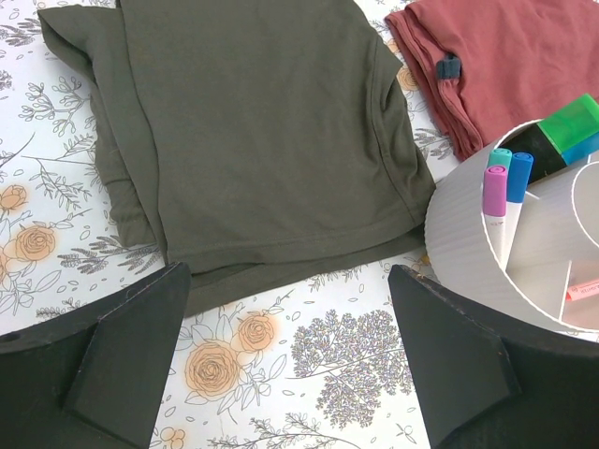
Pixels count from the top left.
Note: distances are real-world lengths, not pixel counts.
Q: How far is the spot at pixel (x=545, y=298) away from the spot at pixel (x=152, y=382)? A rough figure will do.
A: 25 centimetres
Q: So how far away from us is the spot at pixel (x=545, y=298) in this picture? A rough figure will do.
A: 24 centimetres
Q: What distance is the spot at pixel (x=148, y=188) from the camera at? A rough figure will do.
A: 25 centimetres
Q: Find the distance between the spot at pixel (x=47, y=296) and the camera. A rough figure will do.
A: 26 centimetres
